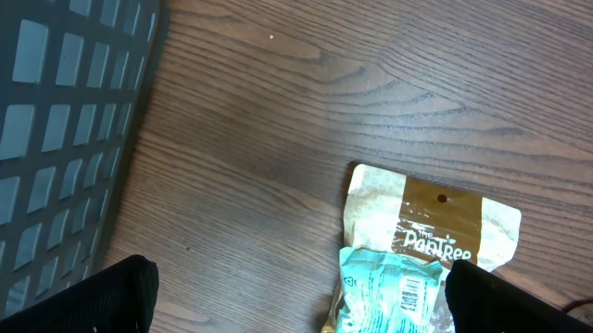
### For the gripper to avoid the teal packet, is the correct image-space direction down or up?
Up

### Compared with the grey basket @ (77,54), is the teal packet further right or left in the photo?
Right

### For the grey basket @ (77,54) to reach the teal packet, which vertical direction in the image does it need to move?
Down

### Would you say the grey basket @ (77,54) is farther from the viewer than the teal packet, or closer to the viewer?
Closer

